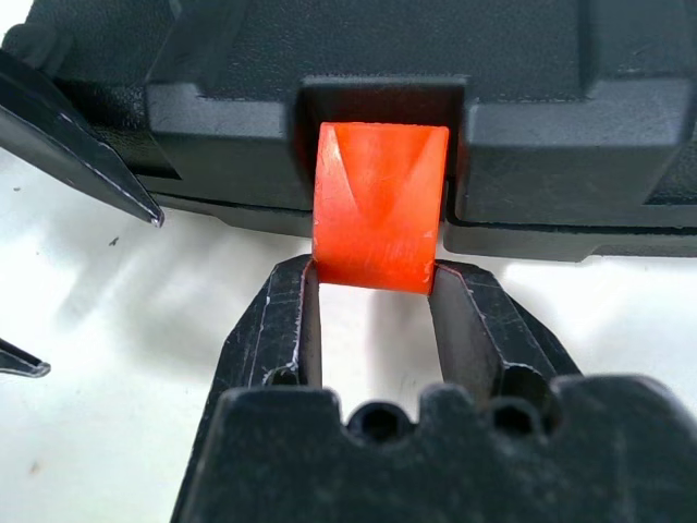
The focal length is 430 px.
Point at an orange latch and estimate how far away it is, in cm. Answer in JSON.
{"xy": [381, 171], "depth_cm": 9.4}
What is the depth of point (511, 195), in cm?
8.9
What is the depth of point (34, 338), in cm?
15.1
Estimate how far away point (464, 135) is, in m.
0.080
